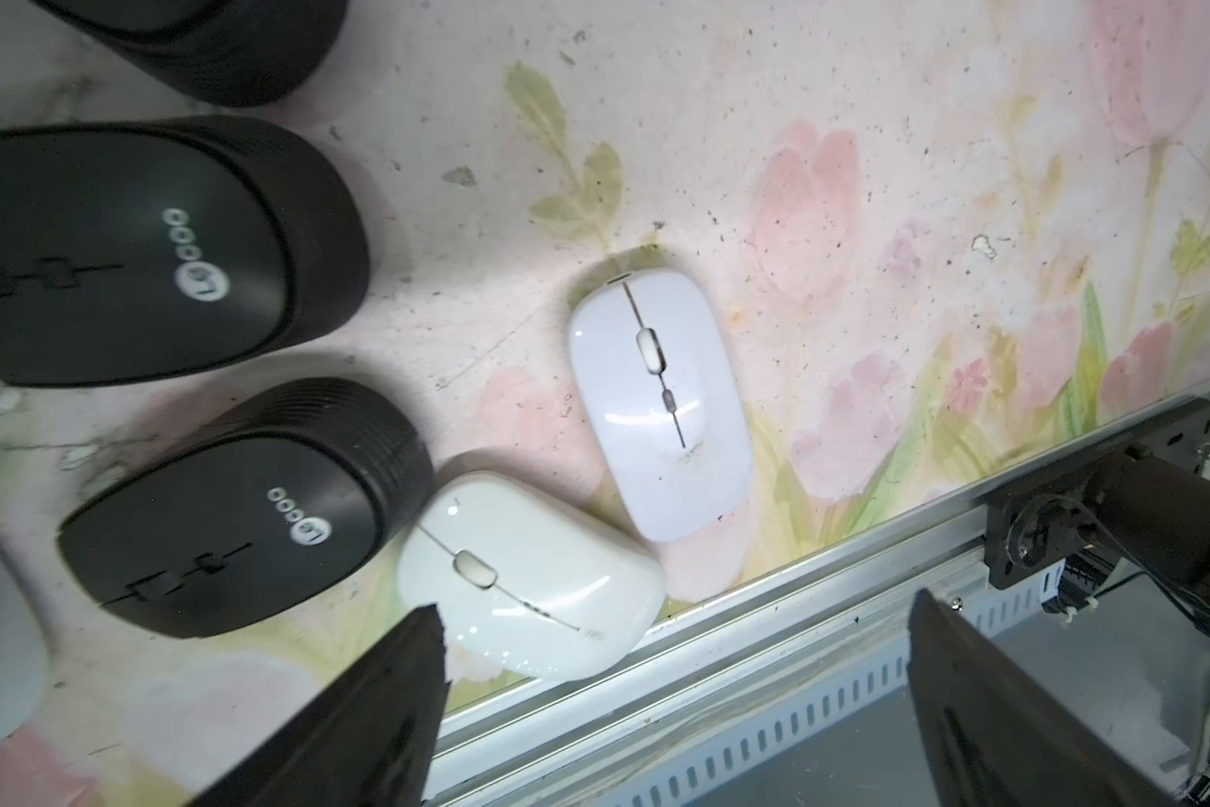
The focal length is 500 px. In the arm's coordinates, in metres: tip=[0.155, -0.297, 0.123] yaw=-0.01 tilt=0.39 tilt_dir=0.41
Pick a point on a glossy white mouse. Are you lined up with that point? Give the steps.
Glossy white mouse: at (653, 369)
Where the gripper would land: (587, 421)
Gap right in the picture ≈ 0.024 m
Gap up in the picture ≈ 0.017 m
Picture right, in the arm's axes = (cos(yaw), sin(yaw)) = (cos(-0.01), sin(-0.01)) = (1.000, -0.010)
Picture up, in the arm's axes = (-sin(yaw), cos(yaw)) = (0.010, 1.000)
Move = gap right · picture right + gap up · picture up = 0.024 · (1.000, -0.010) + 0.017 · (0.010, 1.000) = (0.024, 0.017) m
Goal = tip + move = (0.155, -0.297) + (0.024, 0.017) = (0.179, -0.280) m
Length of the move = √(0.024² + 0.017²) = 0.029 m
Lined up (within 0.02 m)? 0.029 ≥ 0.02, so no
